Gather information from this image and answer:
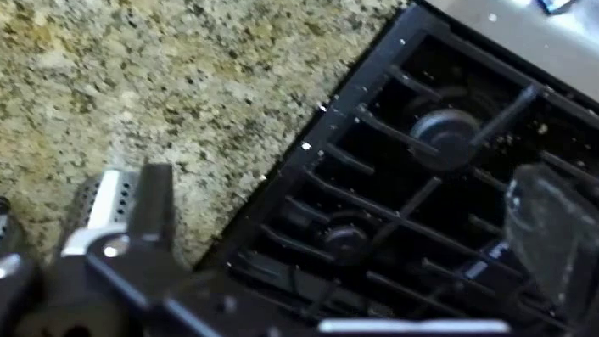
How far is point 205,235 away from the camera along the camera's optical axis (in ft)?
2.698

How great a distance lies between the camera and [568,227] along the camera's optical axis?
0.142 meters

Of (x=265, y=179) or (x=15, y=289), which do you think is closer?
(x=15, y=289)

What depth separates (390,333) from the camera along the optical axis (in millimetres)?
97

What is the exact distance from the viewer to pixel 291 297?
89.9cm

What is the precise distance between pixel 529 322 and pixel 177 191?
22.21 inches

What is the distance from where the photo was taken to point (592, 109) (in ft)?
2.390

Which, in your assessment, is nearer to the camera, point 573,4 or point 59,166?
point 573,4

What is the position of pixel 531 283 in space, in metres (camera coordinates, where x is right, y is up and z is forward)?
(0.319, -0.158, 0.921)

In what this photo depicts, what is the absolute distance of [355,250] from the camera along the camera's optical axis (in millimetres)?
842

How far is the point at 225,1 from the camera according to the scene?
0.619 m

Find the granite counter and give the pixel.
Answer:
(64, 0)

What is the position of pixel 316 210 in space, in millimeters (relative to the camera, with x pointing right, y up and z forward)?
(20, -53, 792)

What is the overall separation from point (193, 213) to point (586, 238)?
2.262 feet

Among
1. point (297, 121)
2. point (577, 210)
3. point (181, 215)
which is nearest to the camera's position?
point (577, 210)

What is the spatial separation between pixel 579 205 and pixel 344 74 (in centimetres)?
55.4

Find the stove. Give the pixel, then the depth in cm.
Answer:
[444, 171], 77.0 cm

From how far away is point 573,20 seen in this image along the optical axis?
657 millimetres

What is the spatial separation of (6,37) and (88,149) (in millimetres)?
163
